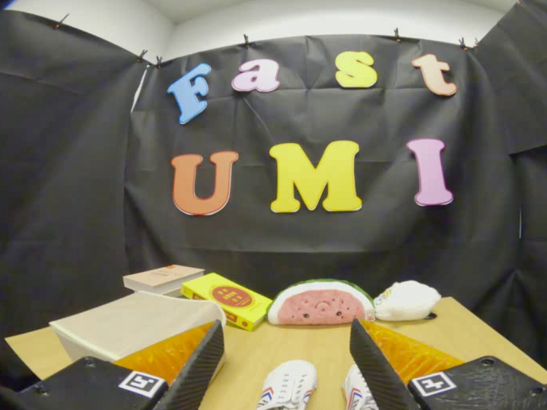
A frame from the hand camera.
the surface at (x=174, y=195) distance to camera (centimeters)	114.5
the wooden table at pixel (x=479, y=331) range from camera (centimeters)	37.0
distance camera to the watermelon plush at pixel (x=320, y=303) (centimeters)	61.8
farther-by the surface at (x=190, y=241) vs the surface at (x=238, y=382) (centimeters)	74.6
closer one (the surface at (x=120, y=101), the surface at (x=339, y=132))	surface at (x=339, y=132)
range to the surface at (x=419, y=241) (centimeters)	86.4
